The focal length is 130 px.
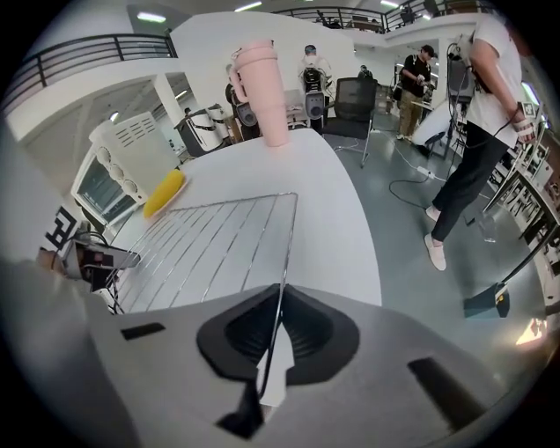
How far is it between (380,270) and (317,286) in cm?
89.2

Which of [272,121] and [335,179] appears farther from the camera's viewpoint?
[272,121]

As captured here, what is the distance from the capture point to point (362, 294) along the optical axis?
0.100 m

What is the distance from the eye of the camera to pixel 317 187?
19.1 cm

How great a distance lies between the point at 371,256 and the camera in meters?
0.117

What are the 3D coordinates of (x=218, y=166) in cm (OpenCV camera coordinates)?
(-17.3, -16.1, 33.5)

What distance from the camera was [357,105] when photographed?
1.011 meters

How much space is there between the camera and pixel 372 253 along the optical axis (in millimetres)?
119

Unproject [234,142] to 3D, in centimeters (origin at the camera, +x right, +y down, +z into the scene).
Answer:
(-113.5, -203.2, 286.2)

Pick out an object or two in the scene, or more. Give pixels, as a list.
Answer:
- rim wire (283,281)

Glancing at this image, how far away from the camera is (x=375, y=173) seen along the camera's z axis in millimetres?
1217

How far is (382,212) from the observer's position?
937 millimetres

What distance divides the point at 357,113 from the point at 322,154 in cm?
157.0

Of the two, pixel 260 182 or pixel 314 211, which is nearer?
pixel 314 211

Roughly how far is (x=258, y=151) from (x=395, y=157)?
2.047 metres

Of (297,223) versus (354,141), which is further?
(354,141)

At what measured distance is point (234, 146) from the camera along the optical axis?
42.6 centimetres

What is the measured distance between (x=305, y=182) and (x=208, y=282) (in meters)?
0.195
